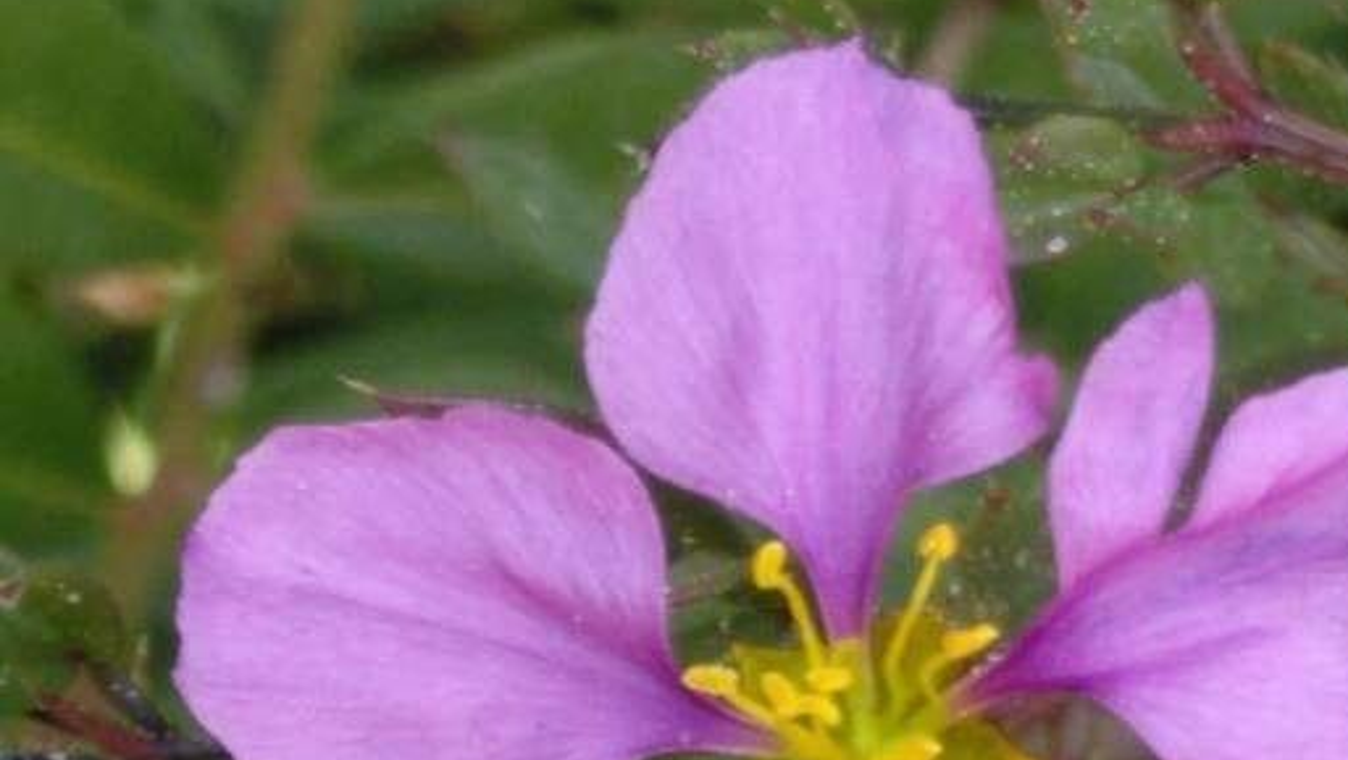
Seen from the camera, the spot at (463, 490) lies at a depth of 10.6 centimetres.
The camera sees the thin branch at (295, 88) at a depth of 15.5 centimetres.
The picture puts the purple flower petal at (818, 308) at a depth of 10.9 centimetres.
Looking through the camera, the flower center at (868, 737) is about 11.5 centimetres away.
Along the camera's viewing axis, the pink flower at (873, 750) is 11.4 centimetres out.
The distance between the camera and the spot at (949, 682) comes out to 11.6 centimetres.
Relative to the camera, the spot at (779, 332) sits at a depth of 10.9 centimetres.
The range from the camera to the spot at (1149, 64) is 11.6 centimetres.
